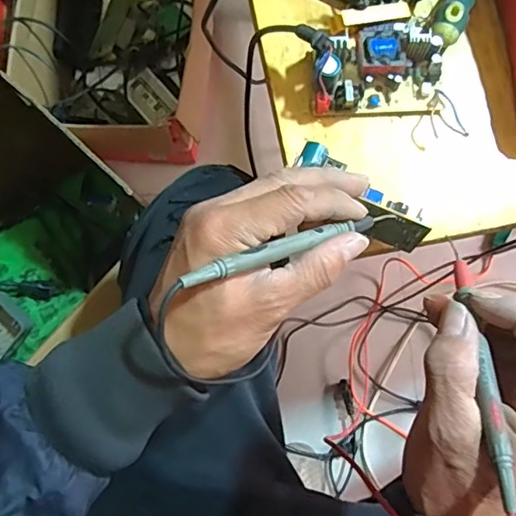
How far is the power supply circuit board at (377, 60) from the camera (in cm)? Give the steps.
Endpoints: (312, 72), (442, 60)
Real span: about 9.6 cm
Span in the image = sqrt((442 - 312)^2 + (72 - 60)^2) = 131 px
Focal length: about 540 px
Depth = focal length * real span / span in the image = 540 * 9.6 / 131 = 39.6 cm
